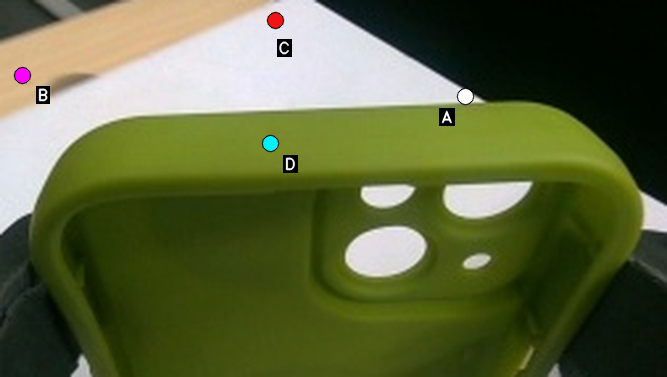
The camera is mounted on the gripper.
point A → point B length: 36.4 cm
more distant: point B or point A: Point A
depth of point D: 6.8 cm
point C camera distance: 51.4 cm
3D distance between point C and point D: 47.2 cm
